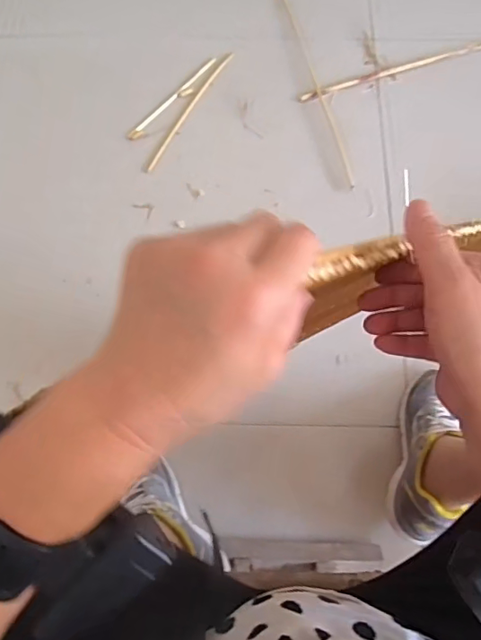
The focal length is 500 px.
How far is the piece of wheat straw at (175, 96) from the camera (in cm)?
96.7
